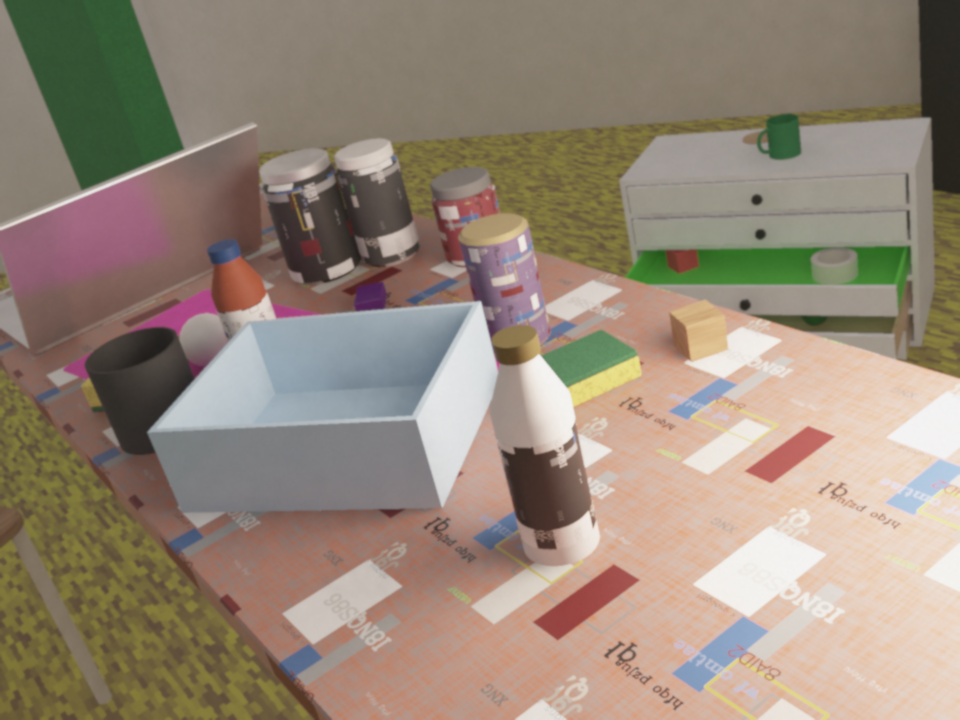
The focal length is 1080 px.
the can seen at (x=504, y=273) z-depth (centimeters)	99
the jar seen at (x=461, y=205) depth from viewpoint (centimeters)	120
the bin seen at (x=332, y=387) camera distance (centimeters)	104
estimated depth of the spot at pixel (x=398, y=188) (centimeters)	127
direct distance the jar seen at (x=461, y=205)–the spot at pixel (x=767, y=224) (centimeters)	160
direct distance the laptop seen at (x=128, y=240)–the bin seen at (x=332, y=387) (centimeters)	40
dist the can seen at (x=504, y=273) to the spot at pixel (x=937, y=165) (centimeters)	279
